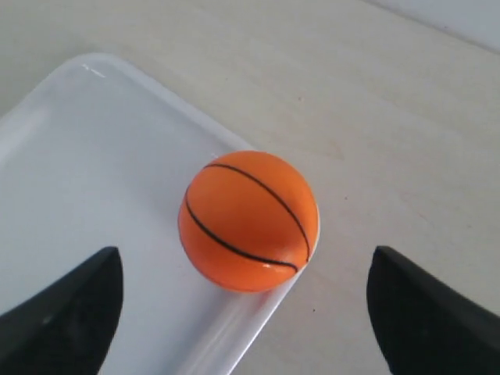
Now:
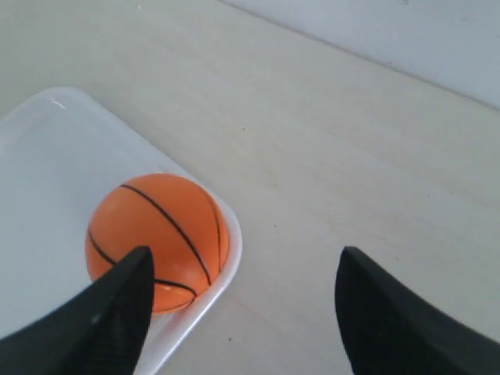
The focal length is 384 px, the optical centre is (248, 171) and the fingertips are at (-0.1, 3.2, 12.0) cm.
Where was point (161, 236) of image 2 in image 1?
[271, 215]
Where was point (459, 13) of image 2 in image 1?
out of view
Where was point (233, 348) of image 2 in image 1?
[315, 318]
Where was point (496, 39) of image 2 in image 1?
out of view
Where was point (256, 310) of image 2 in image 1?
[337, 281]
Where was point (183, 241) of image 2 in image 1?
[291, 220]
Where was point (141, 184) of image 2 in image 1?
[238, 163]
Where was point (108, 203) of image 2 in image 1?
[206, 181]
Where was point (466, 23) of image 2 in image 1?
out of view
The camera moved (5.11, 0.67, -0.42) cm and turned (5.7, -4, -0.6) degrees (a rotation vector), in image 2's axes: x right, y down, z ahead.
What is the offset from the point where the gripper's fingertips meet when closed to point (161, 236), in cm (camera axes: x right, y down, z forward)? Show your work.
In image 1: (271, 215)
Lens distortion: small
Without the rotation = (271, 215) rotated by (-5.7, 4, 0.6) degrees = (298, 255)
Shift in x = 298 - 161 = 137 px
Pixels from centre = 298 - 248 = 50 px
Depth = (focal length * move right - pixels from centre * move ahead) / shift = (384 * 5.11 - 50 * (-0.42)) / 137 = (1962.24 - (-21)) / 137 = 1983.24 / 137 = 14.5 cm
Right of the camera = (x - centre x) * depth / focal length = (161 - 248) * 14.5 / 384 = -3.3 cm
Down from the camera = (y - centre y) * depth / focal length = (236 - 171) * 14.5 / 384 = 2.5 cm
Offset = (right, down, depth) - fingertips = (-3.3, 2.5, 14.5) - (-0.1, 3.2, 12.0) = (-3.2, -0.7, 2.5) cm
If I closed now, would that point be between the fingertips? no
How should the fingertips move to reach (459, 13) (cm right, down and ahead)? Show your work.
In image 1: out of view, so can't triangulate
Depth: about 19.7 cm
Right of the camera: about 10.7 cm
Down from the camera: about -8.0 cm
Offset = (right, down, depth) - fingertips = (10.7, -8.0, 19.7) - (-0.1, 3.2, 12.0) = (10.8, -11.2, 7.7) cm
If I closed now, would that point be between the fingertips? no
